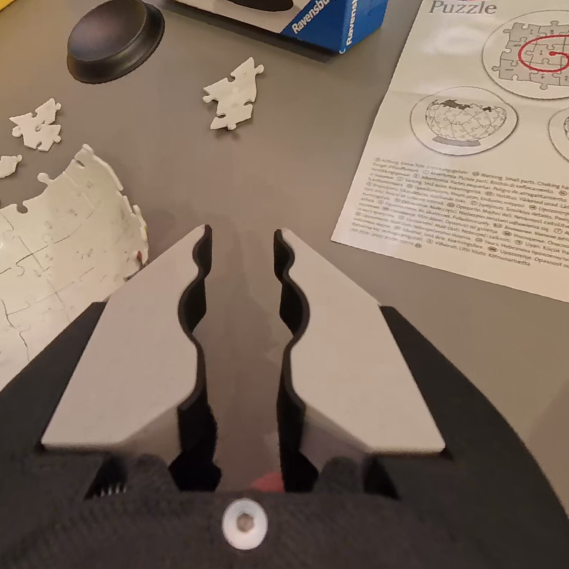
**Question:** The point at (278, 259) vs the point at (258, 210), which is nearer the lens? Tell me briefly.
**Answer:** The point at (278, 259).

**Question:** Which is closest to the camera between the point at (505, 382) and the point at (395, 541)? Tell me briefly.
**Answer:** The point at (395, 541) is nearer.

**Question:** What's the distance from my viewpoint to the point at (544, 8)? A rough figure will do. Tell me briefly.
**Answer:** The point at (544, 8) sits about 23 centimeters away.

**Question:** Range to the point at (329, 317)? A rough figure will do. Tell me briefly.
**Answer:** 9 centimeters.

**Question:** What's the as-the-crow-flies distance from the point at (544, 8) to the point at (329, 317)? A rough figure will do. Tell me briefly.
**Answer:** They're about 26 centimeters apart.

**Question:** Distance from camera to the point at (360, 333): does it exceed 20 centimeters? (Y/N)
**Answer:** N

